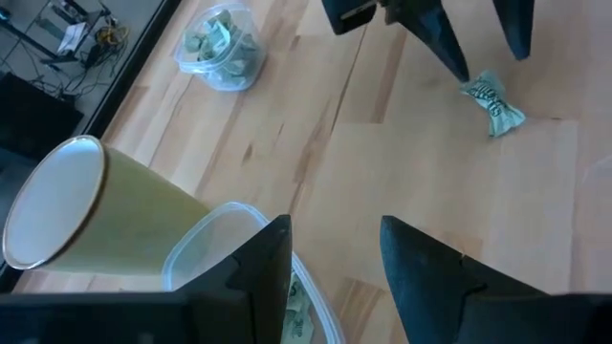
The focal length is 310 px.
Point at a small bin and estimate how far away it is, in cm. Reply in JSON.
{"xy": [220, 53], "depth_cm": 31.2}
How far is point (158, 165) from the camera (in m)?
0.364
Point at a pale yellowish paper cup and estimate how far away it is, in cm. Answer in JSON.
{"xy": [100, 219], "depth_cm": 19.2}
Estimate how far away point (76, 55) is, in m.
2.717
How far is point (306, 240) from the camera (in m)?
0.247
